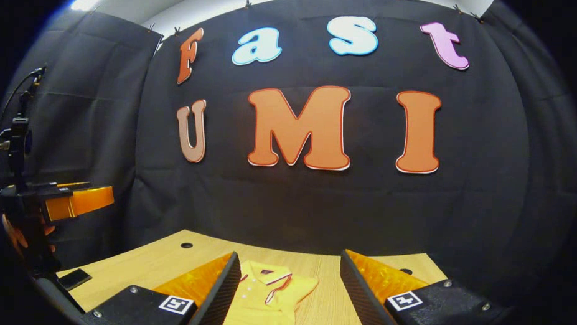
the spot at (243, 94) depth estimate (meters) = 0.727
lens-to-spot at (156, 44) distance (meters) = 0.896
estimated depth of the table at (159, 261) (meters) = 0.480
distance camera to the spot at (230, 144) (meters) = 0.744
foreground pick, the spot at (405, 96) vs the spot at (237, 183) = spot at (405, 96)
estimated depth of the spot at (264, 261) (meters) = 0.606
